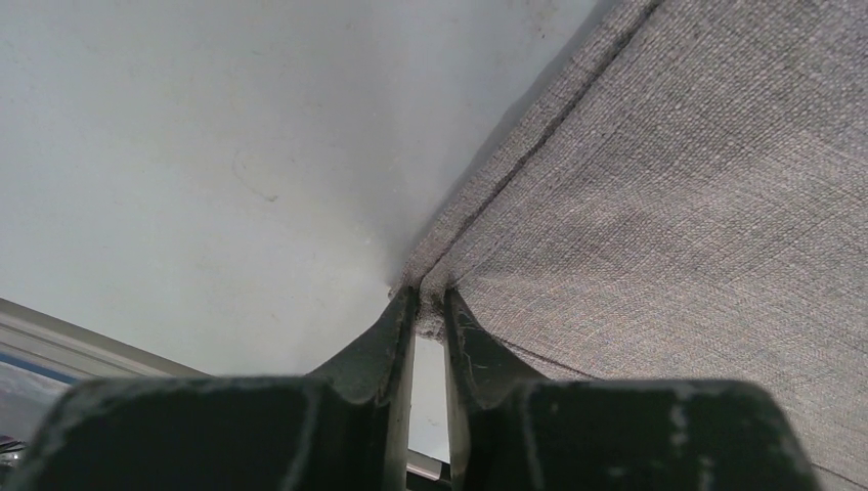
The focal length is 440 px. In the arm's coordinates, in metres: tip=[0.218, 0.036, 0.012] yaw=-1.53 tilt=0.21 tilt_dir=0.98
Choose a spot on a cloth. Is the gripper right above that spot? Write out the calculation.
Cloth: at (646, 244)
Spot straight below the gripper: (433, 291)
Error right in the image ≈ 0.059 m
Error up in the image ≈ 0.034 m
Image right, in the arm's axes = (cos(yaw), sin(yaw)) = (cos(-1.53), sin(-1.53)) = (0.041, -0.999)
Image up, in the arm's axes = (-sin(yaw), cos(yaw)) = (0.999, 0.041)
Move = error right × image right + error up × image up = 0.059 × (0.041, -0.999) + 0.034 × (0.999, 0.041) = (0.036, -0.058) m
Target = tip + move = (0.218, 0.036) + (0.036, -0.058) = (0.254, -0.022) m
Distance to move = √(0.036² + (-0.058)²) = 0.068 m
Lined up (within 0.02 m)? 0.068 ≥ 0.02, so no
